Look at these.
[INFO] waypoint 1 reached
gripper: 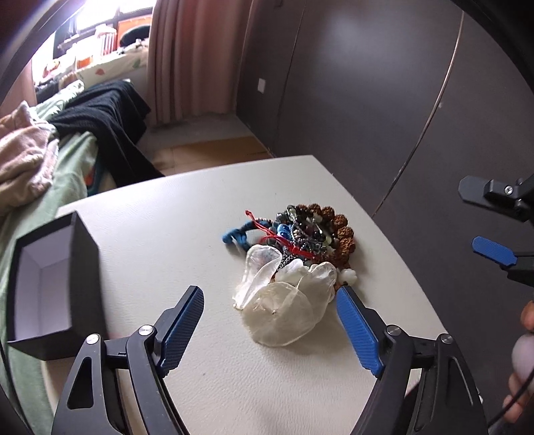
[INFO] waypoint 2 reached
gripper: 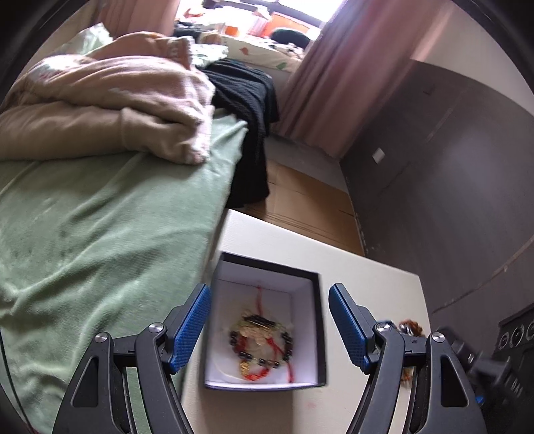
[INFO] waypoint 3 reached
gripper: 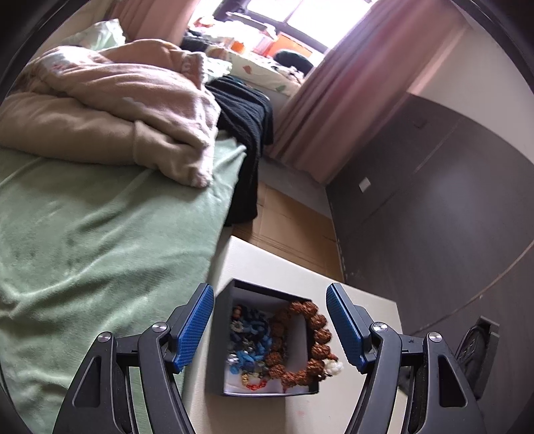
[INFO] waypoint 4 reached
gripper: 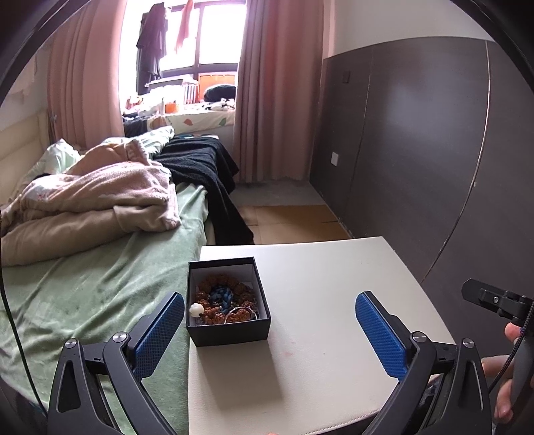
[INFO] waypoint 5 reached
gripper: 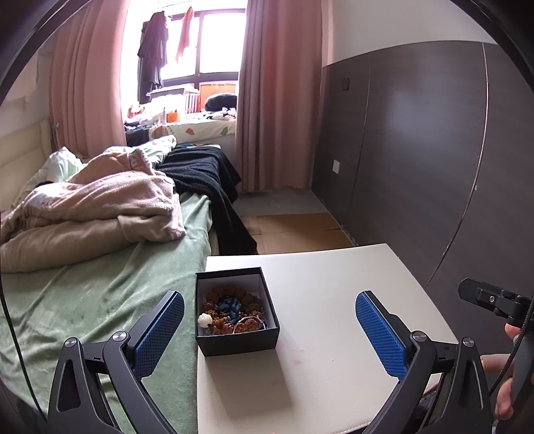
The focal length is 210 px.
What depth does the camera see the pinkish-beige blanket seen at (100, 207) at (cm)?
About 38.9 cm.
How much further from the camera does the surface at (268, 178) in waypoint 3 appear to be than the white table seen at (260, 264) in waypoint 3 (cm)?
About 107.7 cm.
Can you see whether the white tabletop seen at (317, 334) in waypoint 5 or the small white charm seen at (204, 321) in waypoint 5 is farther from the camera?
The white tabletop.
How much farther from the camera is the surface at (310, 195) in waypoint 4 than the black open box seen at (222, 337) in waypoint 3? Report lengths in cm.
146.6 cm.
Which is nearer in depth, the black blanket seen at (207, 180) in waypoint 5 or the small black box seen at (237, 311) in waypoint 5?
The small black box.
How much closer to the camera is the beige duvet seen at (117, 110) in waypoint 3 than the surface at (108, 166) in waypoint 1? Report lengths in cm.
25.4 cm.
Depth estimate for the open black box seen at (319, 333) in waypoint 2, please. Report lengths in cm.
About 16.8 cm.
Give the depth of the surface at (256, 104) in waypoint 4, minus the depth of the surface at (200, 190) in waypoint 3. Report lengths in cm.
96.8 cm.
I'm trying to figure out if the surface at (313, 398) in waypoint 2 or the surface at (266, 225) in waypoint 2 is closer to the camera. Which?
The surface at (313, 398) in waypoint 2.
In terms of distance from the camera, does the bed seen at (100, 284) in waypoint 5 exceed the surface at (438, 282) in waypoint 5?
No.
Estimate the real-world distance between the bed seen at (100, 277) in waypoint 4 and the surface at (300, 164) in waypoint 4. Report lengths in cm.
About 163.0 cm.
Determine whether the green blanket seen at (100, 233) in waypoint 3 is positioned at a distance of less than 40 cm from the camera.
Yes.
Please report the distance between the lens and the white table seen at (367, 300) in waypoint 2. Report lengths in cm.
About 28.2 cm.
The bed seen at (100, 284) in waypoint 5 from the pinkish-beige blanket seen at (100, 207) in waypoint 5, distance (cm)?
About 20.5 cm.
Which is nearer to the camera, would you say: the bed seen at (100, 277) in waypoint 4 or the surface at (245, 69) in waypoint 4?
The bed seen at (100, 277) in waypoint 4.
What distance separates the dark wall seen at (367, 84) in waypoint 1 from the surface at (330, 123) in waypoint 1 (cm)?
About 23.2 cm.
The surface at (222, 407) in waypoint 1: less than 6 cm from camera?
No.
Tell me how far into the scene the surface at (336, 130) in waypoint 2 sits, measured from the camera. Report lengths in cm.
About 135.6 cm.
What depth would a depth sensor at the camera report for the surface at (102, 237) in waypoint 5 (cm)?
About 36.0 cm.
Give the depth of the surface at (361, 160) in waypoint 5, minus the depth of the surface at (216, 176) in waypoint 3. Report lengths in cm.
66.3 cm.
